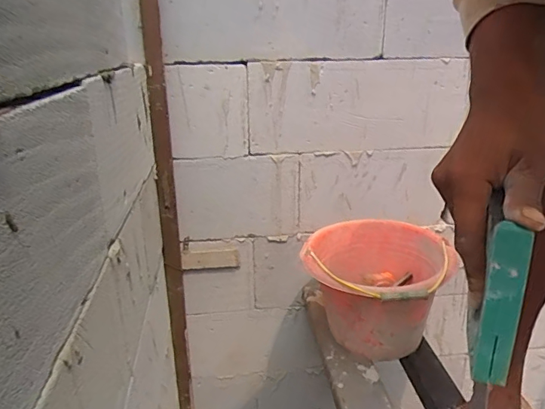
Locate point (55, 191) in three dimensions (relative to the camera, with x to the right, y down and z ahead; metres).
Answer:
(-0.189, -0.011, 0.390)

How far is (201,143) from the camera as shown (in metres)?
1.011

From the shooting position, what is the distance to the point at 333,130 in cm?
104.7

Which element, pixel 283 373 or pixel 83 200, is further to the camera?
pixel 283 373

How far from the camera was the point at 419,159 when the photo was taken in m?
1.099

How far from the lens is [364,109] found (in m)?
1.036

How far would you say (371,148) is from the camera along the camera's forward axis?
1070 mm

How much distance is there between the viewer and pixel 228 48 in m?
0.957

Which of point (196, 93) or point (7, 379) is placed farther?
point (196, 93)

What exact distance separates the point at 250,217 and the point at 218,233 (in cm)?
8.8

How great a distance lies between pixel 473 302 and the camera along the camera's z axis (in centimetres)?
31.3

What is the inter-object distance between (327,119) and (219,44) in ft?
0.961

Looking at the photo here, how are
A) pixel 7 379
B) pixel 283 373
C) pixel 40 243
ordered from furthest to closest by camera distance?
pixel 283 373
pixel 40 243
pixel 7 379

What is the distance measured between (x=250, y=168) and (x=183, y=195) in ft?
0.551

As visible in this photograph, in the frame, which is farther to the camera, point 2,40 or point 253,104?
point 253,104

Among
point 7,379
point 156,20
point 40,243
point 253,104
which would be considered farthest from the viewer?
point 253,104

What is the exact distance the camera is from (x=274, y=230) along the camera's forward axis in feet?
3.667

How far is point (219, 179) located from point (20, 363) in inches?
30.02

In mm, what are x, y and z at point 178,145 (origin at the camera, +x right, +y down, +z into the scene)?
(-208, -131, 996)

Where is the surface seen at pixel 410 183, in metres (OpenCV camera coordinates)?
(0.344, -0.053, 1.118)

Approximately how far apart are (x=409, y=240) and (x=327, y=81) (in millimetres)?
396

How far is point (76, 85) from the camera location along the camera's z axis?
466mm

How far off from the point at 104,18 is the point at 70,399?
48.2 cm
